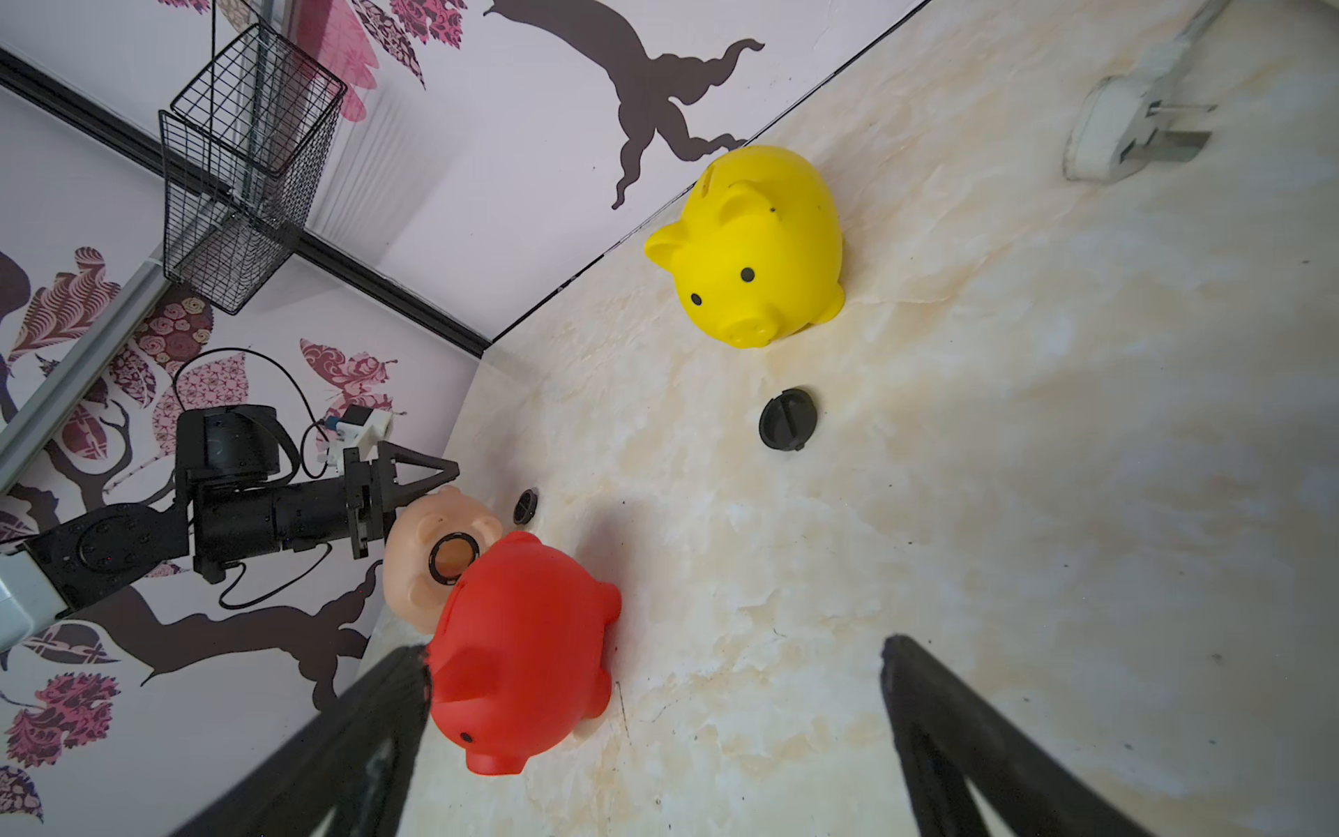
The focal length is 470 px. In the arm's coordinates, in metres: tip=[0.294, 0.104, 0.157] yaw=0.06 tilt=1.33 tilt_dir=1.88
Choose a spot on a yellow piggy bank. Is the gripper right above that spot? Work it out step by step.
Yellow piggy bank: pixel (750, 251)
Spot straight below the gripper: (943, 767)
Offset right in the picture ≈ 0.017 m, ignoring height (the point only appears left of the landing spot because of the viewpoint)
Offset up in the picture ≈ 0.199 m
Picture right, in the arm's axes = (cos(yaw), sin(yaw)) = (cos(0.06), sin(0.06)) = (0.998, 0.060)
Picture up, in the arm's axes = (-sin(yaw), cos(yaw)) = (-0.060, 0.998)
Move = offset right × picture right + offset up × picture up = 0.017 × (0.998, 0.060) + 0.199 × (-0.060, 0.998) = (0.005, 0.200) m
Target = tip + move = (0.294, 0.104) + (0.005, 0.200) = (0.299, 0.304) m
Length of the move = √(0.005² + 0.200²) = 0.200 m
Lined up (within 0.02 m)? 0.200 ≥ 0.02, so no
